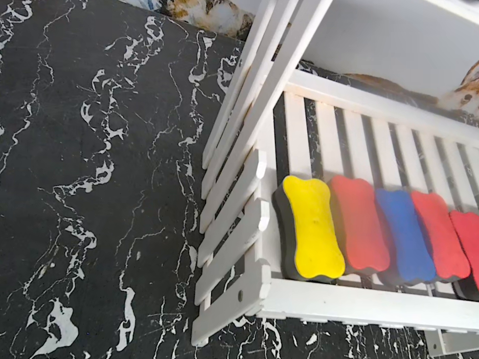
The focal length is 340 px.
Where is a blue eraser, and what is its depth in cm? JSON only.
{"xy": [414, 268], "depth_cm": 24.6}
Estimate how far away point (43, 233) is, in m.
0.315
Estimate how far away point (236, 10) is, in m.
0.512
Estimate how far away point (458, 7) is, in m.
0.161
